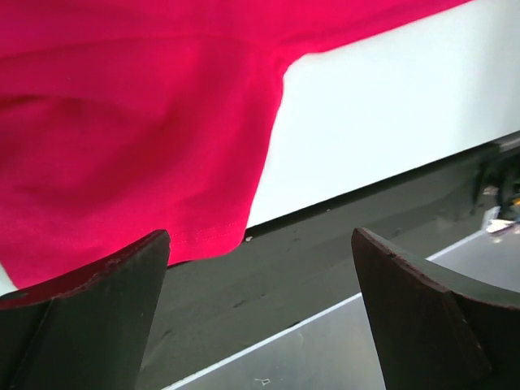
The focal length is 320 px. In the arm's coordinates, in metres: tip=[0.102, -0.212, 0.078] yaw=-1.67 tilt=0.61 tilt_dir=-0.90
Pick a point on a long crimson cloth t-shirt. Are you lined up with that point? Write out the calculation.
Long crimson cloth t-shirt: at (140, 105)
Spot straight below the gripper: (211, 181)
Gap right in the image ≈ -0.035 m
Gap up in the image ≈ 0.052 m
Image right, in the arm's axes = (cos(yaw), sin(yaw)) = (cos(-1.67), sin(-1.67)) = (-0.099, -0.995)
Image up, in the arm's axes = (-sin(yaw), cos(yaw)) = (0.995, -0.099)
Move = gap right · image right + gap up · image up = -0.035 · (-0.099, -0.995) + 0.052 · (0.995, -0.099) = (0.055, 0.030) m
Goal = tip + move = (0.102, -0.212) + (0.055, 0.030) = (0.157, -0.182) m
Distance to move = √(0.055² + 0.030²) = 0.063 m
Lined up (within 0.02 m)? 0.063 ≥ 0.02, so no
